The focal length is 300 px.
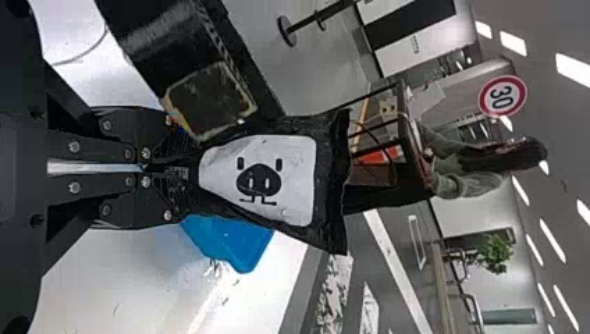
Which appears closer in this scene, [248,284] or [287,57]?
[248,284]

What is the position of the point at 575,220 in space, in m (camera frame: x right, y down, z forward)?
(4.007, 0.795, 4.349)

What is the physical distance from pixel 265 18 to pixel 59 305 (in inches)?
111.05

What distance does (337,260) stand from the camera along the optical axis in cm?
265.1

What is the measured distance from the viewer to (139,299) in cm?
34.3

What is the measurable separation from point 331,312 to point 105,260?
7.423 feet

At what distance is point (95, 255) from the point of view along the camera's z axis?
1.034ft

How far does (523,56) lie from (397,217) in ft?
9.863

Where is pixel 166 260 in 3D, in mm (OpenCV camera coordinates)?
(-171, 122, 386)

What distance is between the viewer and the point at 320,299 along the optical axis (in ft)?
7.253

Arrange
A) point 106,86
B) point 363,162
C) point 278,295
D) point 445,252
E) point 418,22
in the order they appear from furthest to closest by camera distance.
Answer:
point 445,252 > point 418,22 > point 363,162 > point 278,295 > point 106,86

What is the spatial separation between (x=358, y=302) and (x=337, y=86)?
2711 mm

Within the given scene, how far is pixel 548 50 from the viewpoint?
3.687 m

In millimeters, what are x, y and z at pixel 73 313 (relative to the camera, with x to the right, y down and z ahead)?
(-214, 141, 284)

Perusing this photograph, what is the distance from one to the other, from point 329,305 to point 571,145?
3875 mm

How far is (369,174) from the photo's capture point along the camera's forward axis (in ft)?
6.783

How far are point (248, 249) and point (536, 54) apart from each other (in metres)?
5.058

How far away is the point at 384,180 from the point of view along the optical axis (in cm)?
202.2

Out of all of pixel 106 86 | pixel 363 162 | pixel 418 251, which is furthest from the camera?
pixel 418 251

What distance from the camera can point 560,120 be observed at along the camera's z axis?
3.938m

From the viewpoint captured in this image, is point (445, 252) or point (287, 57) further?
point (445, 252)

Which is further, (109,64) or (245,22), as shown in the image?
(245,22)

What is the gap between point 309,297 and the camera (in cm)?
213.4
